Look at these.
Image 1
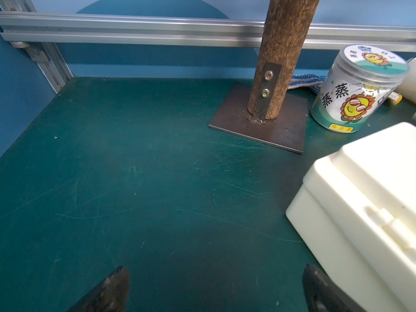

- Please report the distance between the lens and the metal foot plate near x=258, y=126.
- ~260 mm
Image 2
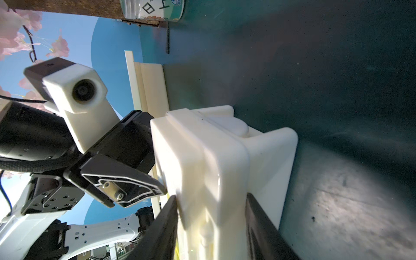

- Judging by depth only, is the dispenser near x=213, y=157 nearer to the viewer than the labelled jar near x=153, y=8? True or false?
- true
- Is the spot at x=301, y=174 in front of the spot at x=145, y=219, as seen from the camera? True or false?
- true
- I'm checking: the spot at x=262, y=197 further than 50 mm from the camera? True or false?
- true
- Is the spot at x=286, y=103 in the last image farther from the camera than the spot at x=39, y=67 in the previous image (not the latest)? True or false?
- false
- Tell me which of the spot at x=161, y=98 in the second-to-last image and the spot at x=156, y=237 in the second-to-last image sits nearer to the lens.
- the spot at x=156, y=237 in the second-to-last image
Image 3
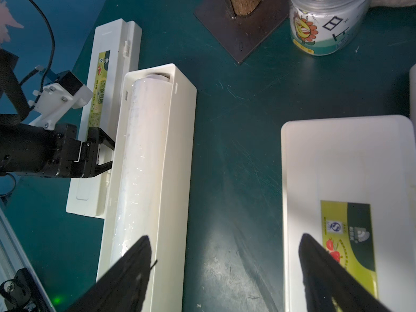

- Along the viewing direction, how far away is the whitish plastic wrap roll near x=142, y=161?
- ~226 mm
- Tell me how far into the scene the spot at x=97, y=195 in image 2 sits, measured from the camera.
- ~158 mm
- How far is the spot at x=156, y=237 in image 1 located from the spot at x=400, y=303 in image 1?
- ~173 mm
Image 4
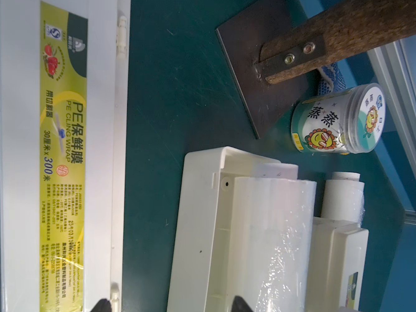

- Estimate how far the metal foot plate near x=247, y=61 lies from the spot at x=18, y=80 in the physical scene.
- ~252 mm
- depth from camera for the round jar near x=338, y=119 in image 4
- ~315 mm
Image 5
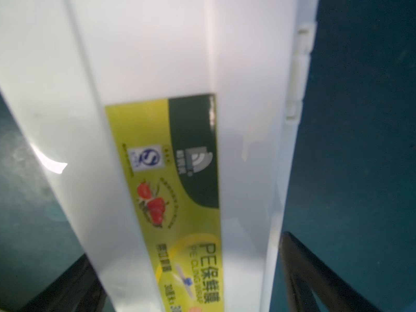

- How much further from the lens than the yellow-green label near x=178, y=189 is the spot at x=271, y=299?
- ~101 mm
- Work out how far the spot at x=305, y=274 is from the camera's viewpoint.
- ~82 mm
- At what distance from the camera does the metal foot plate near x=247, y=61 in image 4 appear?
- ~297 mm
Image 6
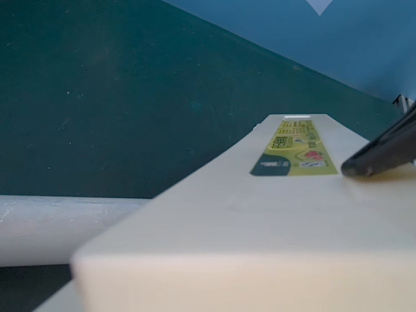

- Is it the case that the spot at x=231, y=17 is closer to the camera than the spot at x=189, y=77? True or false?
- false
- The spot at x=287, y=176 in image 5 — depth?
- ~107 mm
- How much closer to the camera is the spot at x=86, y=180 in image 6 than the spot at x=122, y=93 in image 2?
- 398 mm
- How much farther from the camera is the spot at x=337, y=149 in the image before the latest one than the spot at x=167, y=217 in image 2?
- 31 mm
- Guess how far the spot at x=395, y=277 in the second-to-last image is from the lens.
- ~179 mm
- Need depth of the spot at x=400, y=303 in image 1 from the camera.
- ~86 mm
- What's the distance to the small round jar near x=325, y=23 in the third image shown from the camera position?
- ~172 mm
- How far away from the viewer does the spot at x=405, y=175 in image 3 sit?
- ~110 mm
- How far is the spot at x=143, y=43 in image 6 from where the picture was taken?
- ~477 mm
